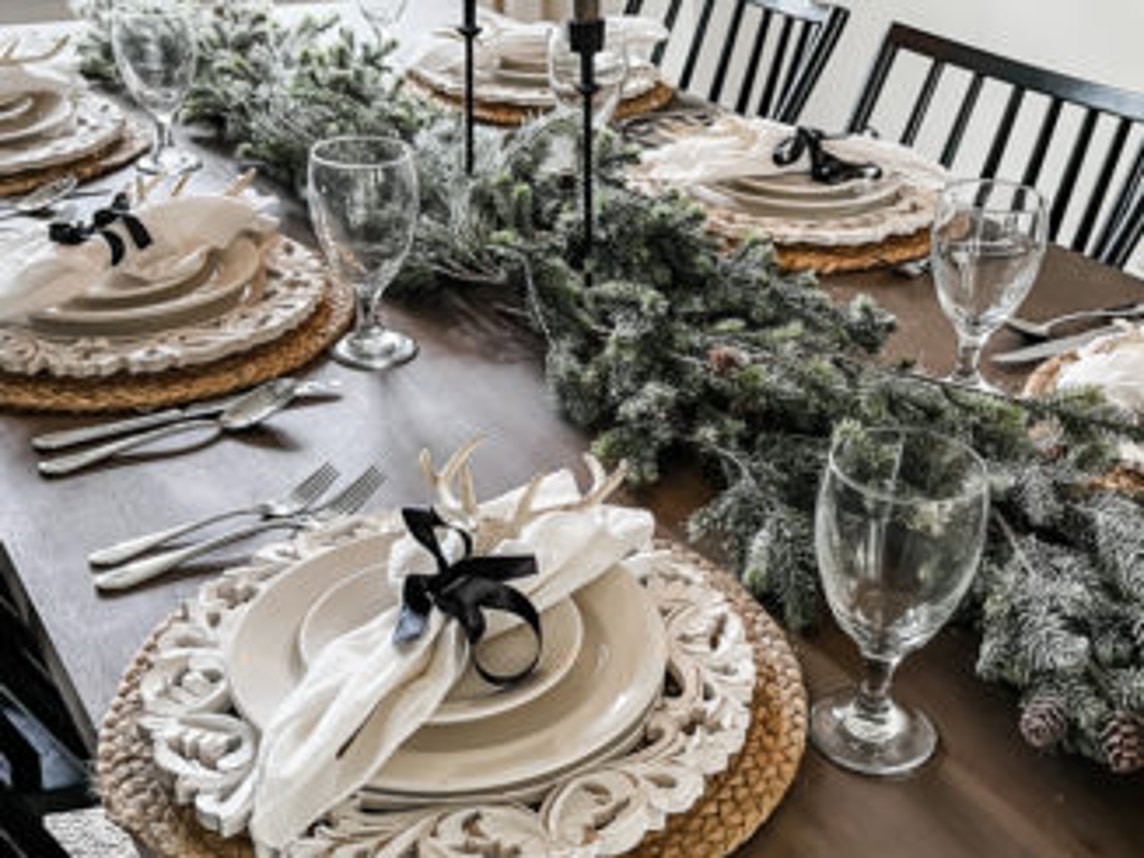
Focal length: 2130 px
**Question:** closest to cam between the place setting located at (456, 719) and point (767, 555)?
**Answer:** place setting located at (456, 719)

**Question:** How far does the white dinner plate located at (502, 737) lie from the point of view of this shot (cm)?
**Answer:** 110.5

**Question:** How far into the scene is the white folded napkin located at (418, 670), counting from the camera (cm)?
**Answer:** 109.6

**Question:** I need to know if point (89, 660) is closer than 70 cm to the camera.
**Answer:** No

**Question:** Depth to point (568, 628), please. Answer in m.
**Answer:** 1.171

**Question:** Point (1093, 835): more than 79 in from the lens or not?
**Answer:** No

